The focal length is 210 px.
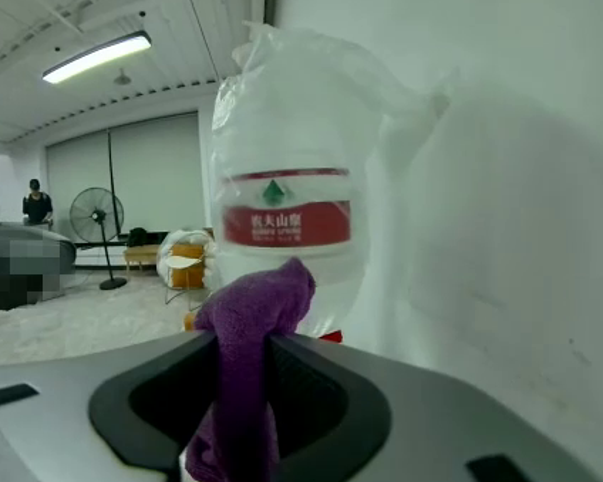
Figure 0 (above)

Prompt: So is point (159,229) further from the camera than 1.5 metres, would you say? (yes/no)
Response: Yes.

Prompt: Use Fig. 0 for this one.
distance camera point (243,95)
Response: Approx. 0.25 metres.

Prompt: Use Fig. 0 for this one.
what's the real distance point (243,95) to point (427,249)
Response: Approx. 0.37 metres.

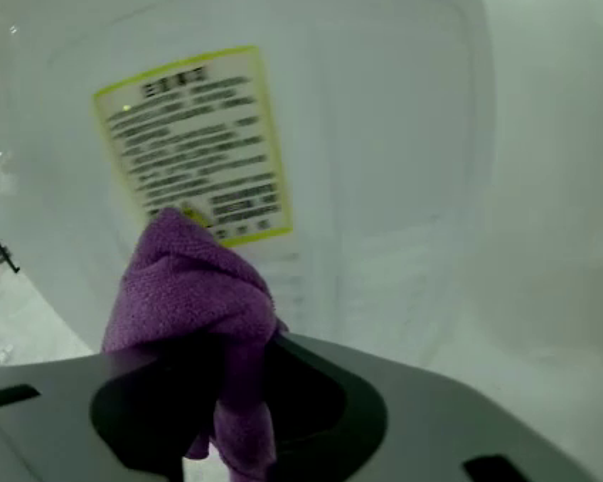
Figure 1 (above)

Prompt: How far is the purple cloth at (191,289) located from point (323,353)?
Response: Approx. 0.06 metres.

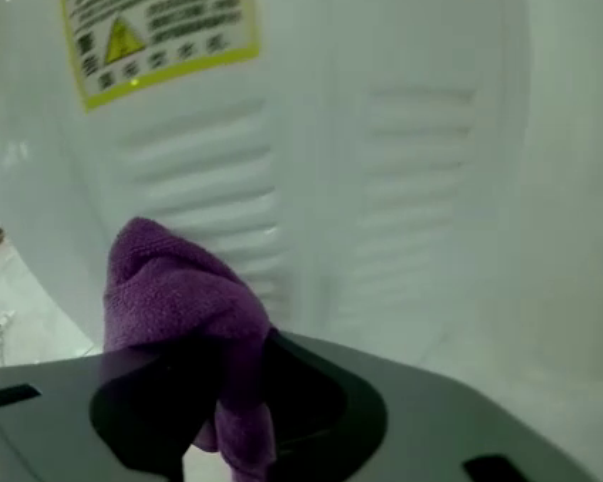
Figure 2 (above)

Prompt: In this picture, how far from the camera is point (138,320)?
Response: Approx. 0.07 metres.

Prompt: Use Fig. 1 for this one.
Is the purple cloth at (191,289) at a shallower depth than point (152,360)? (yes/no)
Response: No.

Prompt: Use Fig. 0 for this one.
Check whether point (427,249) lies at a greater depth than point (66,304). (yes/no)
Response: No.

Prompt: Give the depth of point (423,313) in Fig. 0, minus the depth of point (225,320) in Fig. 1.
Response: 0.27 metres.

